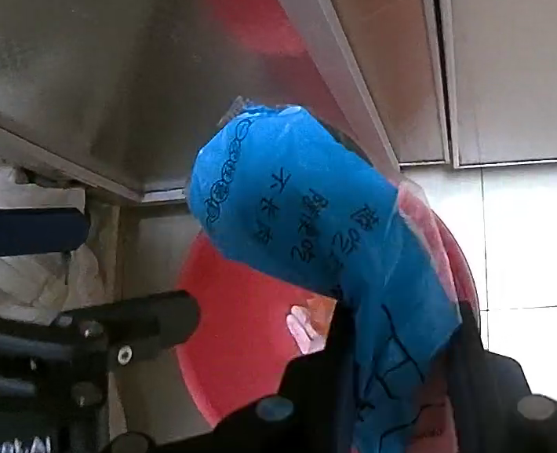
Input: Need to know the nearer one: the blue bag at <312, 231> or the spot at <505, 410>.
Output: the spot at <505, 410>
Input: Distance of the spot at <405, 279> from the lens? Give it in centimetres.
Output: 9.6 cm
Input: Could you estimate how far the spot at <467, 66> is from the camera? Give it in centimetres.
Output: 19.2 cm
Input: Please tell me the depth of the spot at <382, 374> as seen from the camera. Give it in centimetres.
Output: 9.7 cm
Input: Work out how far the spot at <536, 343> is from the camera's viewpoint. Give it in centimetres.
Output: 41.6 cm
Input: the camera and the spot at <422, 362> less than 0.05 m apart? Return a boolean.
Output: false
